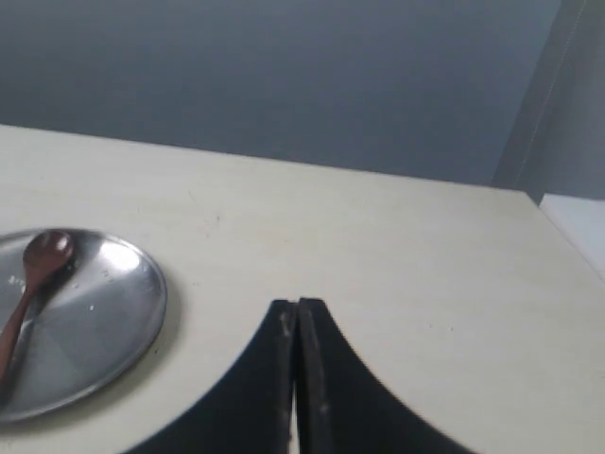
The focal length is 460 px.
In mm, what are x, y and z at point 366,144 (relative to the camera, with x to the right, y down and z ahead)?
(136, -133, 965)

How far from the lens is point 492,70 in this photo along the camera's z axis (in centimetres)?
89.2

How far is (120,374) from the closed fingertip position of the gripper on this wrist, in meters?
0.270

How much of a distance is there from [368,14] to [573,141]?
500 mm

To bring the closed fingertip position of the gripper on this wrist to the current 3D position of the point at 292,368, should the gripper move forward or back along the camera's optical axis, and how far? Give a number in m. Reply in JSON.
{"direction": "back", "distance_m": 0.032}

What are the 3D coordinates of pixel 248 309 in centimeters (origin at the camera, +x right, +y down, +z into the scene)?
(-4.7, 9.0, 41.5)

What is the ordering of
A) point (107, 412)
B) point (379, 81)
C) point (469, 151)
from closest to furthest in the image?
point (107, 412)
point (379, 81)
point (469, 151)

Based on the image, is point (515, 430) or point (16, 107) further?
point (16, 107)

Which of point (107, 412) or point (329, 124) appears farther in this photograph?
point (329, 124)

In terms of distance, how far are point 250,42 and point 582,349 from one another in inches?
27.74

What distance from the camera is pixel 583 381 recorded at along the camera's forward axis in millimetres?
398

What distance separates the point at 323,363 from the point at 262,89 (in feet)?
2.836

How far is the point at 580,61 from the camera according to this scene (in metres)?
0.882

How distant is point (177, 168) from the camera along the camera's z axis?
62.5 cm

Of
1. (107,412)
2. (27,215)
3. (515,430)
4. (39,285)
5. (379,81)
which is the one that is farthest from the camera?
(379,81)

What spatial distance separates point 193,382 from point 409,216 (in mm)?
360

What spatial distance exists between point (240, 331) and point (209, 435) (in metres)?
0.340

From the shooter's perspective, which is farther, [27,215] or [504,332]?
[27,215]

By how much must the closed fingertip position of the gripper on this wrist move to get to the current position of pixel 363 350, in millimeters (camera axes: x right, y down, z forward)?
(53, 88, 274)

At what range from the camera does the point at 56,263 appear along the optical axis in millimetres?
411

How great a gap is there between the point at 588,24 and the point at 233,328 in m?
0.853

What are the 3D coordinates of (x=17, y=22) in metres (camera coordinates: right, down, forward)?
(-0.506, -0.332, 0.838)

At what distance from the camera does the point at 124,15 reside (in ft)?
2.734

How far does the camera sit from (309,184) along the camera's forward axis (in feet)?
2.104

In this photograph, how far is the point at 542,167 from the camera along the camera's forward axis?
3.262 ft

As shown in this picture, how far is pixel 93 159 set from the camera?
0.617m

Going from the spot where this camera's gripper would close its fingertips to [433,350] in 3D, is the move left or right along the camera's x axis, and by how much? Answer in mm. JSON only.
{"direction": "right", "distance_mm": 115}
